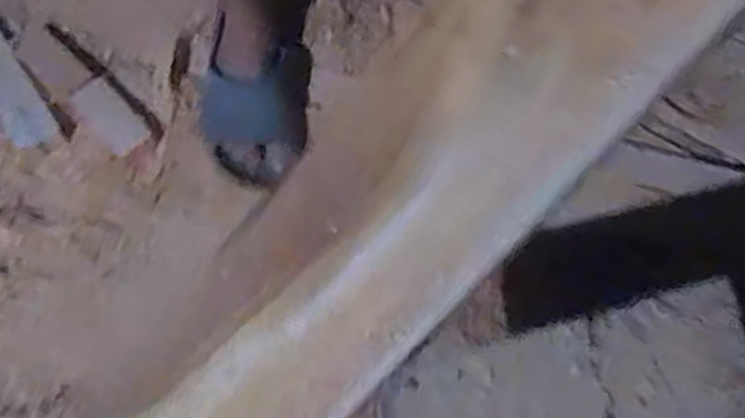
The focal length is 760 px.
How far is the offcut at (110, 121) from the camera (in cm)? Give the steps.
Edge pixels: (80, 87), (137, 148)
True span: about 10.0 cm
Apparent span = sqrt((137 - 80)^2 + (148 - 87)^2) = 83 px
Distance from the camera = focal length * true span / apparent span = 760 * 10.0 / 83 = 91.6 cm
